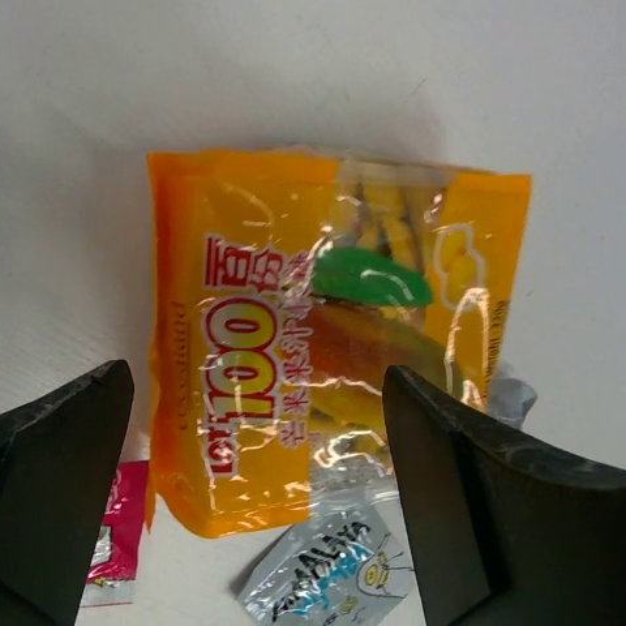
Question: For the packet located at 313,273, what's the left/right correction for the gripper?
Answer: The left/right displacement of the packet located at 313,273 relative to the tool tip is 19 millimeters to the right.

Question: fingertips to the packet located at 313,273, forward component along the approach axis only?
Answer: The axial distance from the jaws to the packet located at 313,273 is 40 millimeters.

